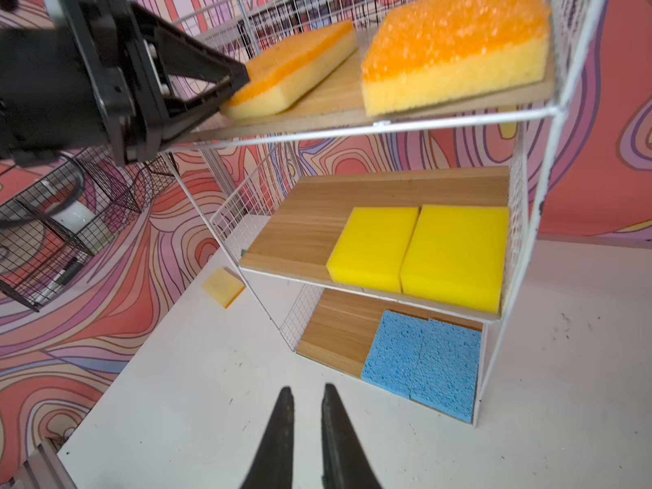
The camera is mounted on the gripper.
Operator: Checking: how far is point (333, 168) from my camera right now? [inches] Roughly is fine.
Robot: around 28 inches
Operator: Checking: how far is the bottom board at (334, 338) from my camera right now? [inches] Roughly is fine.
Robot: around 20 inches
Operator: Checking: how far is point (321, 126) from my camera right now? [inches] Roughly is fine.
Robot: around 7 inches
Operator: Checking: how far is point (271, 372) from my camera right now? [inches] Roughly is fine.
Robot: around 20 inches
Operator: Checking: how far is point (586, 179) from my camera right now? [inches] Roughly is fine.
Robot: around 19 inches
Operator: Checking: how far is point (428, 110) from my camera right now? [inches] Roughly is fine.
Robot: around 5 inches
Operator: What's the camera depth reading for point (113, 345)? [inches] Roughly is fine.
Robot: around 26 inches
